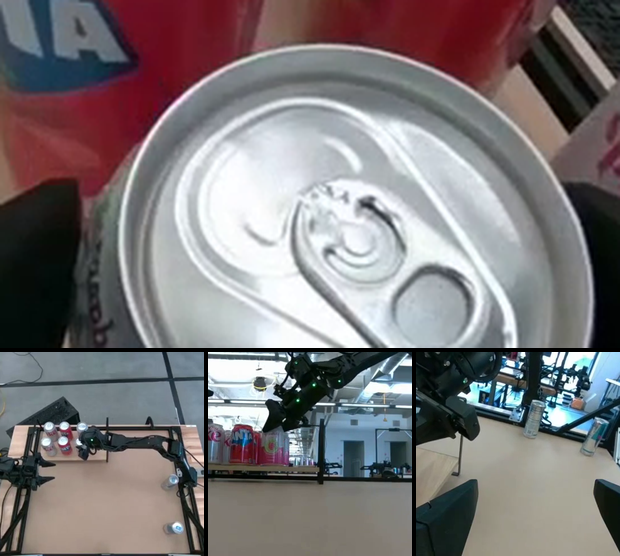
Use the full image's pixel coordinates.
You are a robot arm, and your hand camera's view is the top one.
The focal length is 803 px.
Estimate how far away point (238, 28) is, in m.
0.16
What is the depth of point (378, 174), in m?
0.10
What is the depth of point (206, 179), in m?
0.09
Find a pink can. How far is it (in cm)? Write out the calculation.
Location: (327, 297)
Edge pixels: (75, 283), (594, 283)
Span in pixels = 594 - 75 = 519 px
True span: about 5.9 cm
Distance = focal length * true span / span in pixels = 803 * 5.9 / 519 = 9.1 cm
